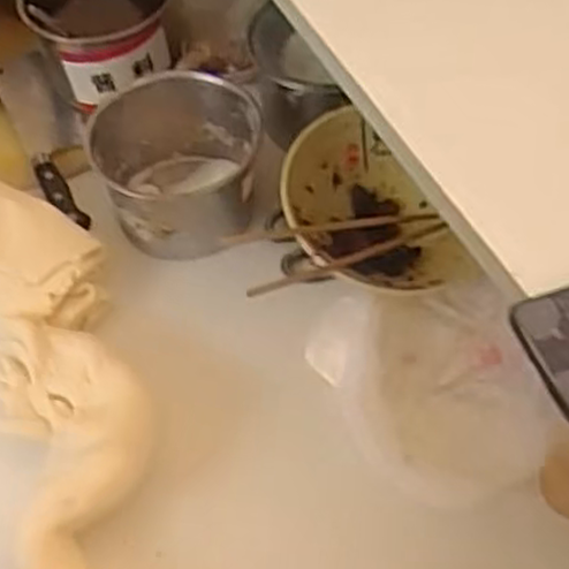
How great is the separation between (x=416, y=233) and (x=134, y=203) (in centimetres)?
24.8

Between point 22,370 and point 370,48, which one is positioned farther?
point 370,48

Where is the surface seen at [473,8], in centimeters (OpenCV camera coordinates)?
(15.6, -22.8, 74.5)

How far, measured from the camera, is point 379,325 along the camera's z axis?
73.2 centimetres

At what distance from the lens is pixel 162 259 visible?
80.6 centimetres

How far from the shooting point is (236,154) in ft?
2.804

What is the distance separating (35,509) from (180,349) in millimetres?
205

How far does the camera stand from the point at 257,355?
755 mm

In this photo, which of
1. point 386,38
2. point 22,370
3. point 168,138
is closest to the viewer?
point 22,370

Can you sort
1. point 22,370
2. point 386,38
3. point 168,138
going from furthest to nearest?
point 168,138 > point 386,38 > point 22,370

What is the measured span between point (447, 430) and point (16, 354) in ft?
1.182

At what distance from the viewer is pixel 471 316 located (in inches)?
29.81

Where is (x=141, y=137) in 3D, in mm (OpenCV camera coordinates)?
(-146, -148, 872)

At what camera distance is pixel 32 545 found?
0.606 metres

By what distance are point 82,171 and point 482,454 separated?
47.3 cm

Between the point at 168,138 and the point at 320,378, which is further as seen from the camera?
the point at 168,138

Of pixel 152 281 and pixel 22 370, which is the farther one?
pixel 152 281

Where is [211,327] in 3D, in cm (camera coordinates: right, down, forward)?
(-6.7, 4.0, 77.7)

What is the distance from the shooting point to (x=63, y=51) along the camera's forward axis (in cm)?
82.2

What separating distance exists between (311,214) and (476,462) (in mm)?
280

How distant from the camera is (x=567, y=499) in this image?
0.620 m

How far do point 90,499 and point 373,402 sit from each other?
0.816ft

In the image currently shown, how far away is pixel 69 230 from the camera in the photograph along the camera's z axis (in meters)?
0.767
